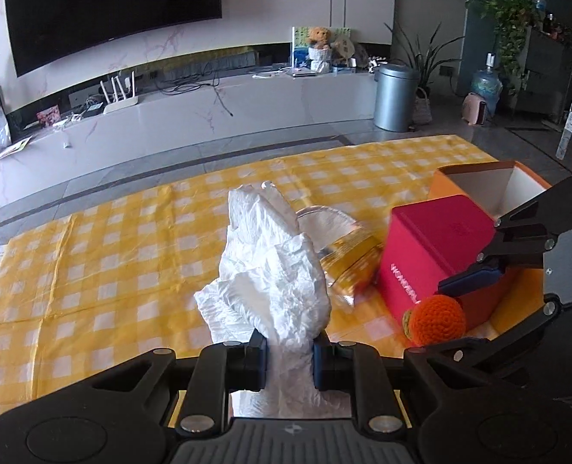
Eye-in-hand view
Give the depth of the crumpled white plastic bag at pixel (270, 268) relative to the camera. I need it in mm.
133 millimeters from the camera.

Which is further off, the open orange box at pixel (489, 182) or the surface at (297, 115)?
The surface at (297, 115) is the more distant one.

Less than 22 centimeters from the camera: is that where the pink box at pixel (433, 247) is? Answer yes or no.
no

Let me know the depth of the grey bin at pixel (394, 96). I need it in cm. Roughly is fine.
171 centimeters.

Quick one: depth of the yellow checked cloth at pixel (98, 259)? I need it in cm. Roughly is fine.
It's 44 centimeters away.

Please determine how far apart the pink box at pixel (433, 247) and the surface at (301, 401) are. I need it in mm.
That's roughly 223 millimeters.

